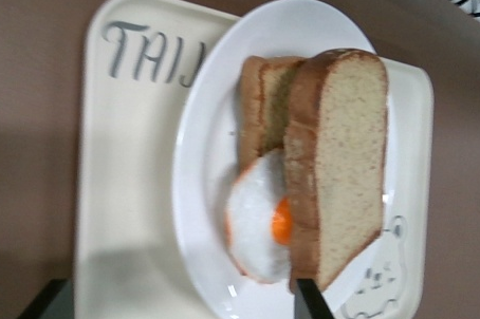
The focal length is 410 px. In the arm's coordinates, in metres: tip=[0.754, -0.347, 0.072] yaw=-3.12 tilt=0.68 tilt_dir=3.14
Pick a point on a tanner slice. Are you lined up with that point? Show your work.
Tanner slice: pixel (257, 105)
Spot straight below the gripper: (104, 239)
Error right in the picture: about 0.087 m
Error up in the picture: about 0.070 m
Picture right, in the arm's axes = (cos(yaw), sin(yaw)) = (cos(-3.12), sin(-3.12)) = (-1.000, -0.022)
Picture up, in the arm's axes = (-sin(yaw), cos(yaw)) = (0.022, -1.000)
Move = error right * picture right + error up * picture up = 0.087 * (-1.000, -0.022) + 0.070 * (0.022, -1.000) = (-0.085, -0.072) m
Goal = tip + move = (0.754, -0.347) + (-0.085, -0.072) = (0.669, -0.419) m
Distance to move = sqrt((-0.085)^2 + (-0.072)^2) = 0.111 m
Lined up (within 0.02 m)? 0.111 >= 0.02, so no
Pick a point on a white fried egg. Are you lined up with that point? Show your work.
White fried egg: pixel (257, 221)
Spot straight below the gripper: (104, 239)
Error right in the picture: about 0.085 m
Error up in the picture: about -0.001 m
Picture right, in the arm's axes = (cos(yaw), sin(yaw)) = (cos(-3.12), sin(-3.12)) = (-1.000, -0.022)
Picture up, in the arm's axes = (-sin(yaw), cos(yaw)) = (0.022, -1.000)
Move = error right * picture right + error up * picture up = 0.085 * (-1.000, -0.022) + (-0.001) * (0.022, -1.000) = (-0.085, -0.001) m
Goal = tip + move = (0.754, -0.347) + (-0.085, -0.001) = (0.669, -0.348) m
Distance to move = sqrt((-0.085)^2 + (-0.001)^2) = 0.085 m
Lined up (within 0.02 m)? 0.085 >= 0.02, so no
